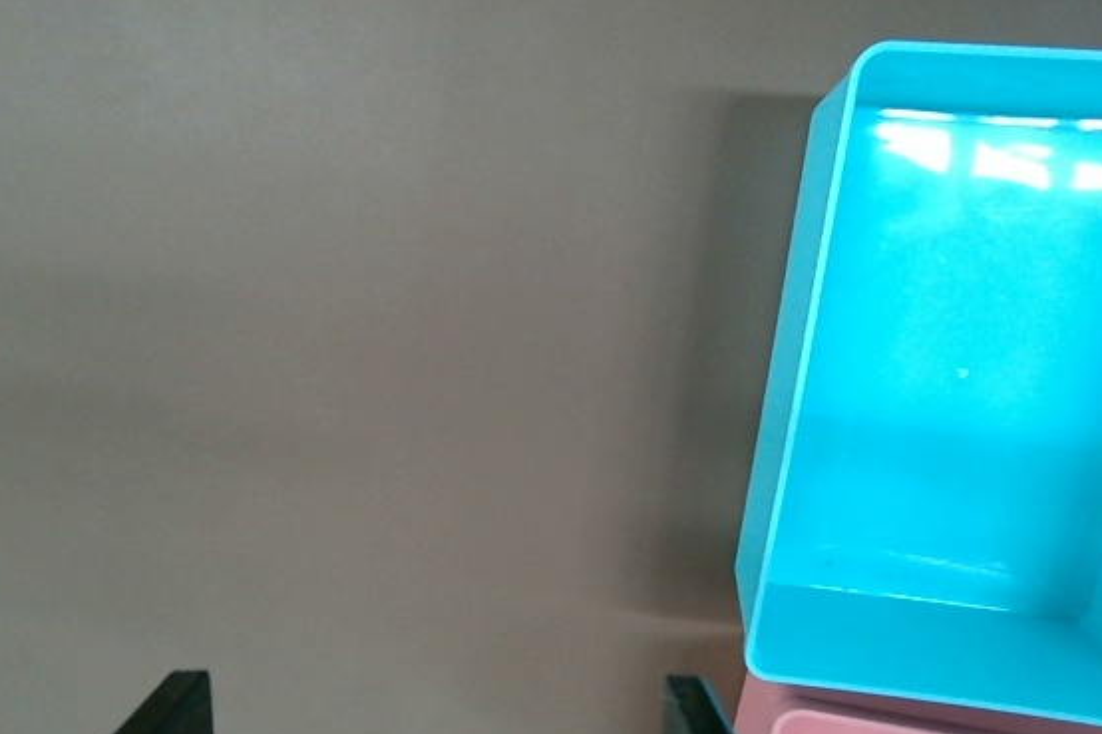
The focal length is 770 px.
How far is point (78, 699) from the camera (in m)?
0.60
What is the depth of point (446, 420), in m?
0.50
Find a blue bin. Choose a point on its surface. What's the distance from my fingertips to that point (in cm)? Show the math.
Where the fingertips would meet: at (445, 693), depth ≈ 16.4 cm
Blue bin: at (935, 538), depth ≈ 48.5 cm
Ahead = object depth - fingertip depth = 48.5 - 16.4 = 32.1 cm
Right of the fingertips ≈ 29.0 cm
Down from the fingertips ≈ 2.0 cm
Total distance = √(ahead² + right² + down²) = √(32.1² + 29.0² + 2.0²) = 43.3 cm
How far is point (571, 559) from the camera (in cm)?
51.8
